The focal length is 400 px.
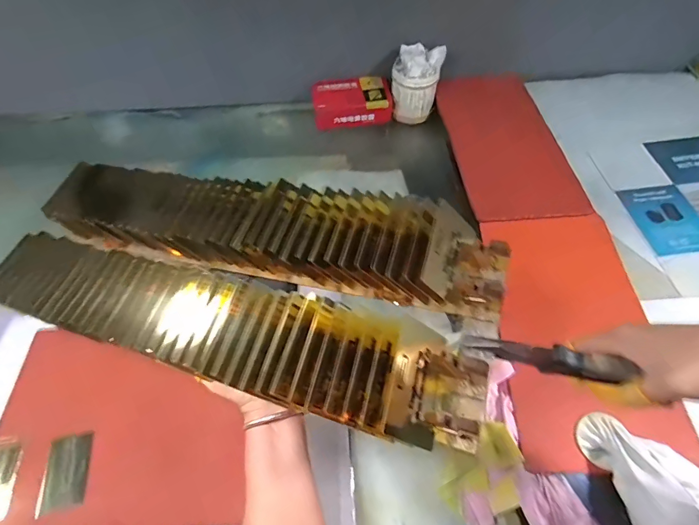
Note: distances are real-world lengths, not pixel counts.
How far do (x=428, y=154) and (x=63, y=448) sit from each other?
0.754m

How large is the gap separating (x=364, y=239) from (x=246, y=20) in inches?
53.41

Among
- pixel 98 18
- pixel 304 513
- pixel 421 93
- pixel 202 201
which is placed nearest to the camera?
pixel 304 513

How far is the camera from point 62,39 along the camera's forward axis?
1246 mm

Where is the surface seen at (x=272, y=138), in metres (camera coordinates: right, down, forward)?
(-0.162, -0.260, 0.830)

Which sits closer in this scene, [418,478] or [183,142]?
[418,478]

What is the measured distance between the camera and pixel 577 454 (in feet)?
1.549

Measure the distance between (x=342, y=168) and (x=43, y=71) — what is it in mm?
1126

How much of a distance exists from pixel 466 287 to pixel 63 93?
1.533 meters

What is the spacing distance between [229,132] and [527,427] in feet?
2.521

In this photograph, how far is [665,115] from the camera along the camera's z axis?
940 millimetres

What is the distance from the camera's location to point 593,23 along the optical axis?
915 millimetres

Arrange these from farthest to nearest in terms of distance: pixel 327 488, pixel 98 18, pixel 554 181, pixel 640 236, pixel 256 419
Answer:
pixel 98 18 > pixel 554 181 > pixel 640 236 > pixel 327 488 > pixel 256 419

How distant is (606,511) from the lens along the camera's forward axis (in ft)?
1.479

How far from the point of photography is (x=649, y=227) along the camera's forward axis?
660 millimetres

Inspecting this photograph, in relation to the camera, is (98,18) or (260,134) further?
(98,18)

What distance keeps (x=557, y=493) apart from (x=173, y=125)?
96.4 centimetres

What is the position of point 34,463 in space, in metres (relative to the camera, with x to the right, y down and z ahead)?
(-0.400, 0.255, 0.503)

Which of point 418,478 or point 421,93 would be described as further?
point 421,93

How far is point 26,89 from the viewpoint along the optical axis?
1236 mm

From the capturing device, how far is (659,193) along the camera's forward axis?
68.2 cm

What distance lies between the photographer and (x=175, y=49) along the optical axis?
1388 millimetres

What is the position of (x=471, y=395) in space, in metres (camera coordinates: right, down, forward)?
(0.099, 0.107, 0.320)
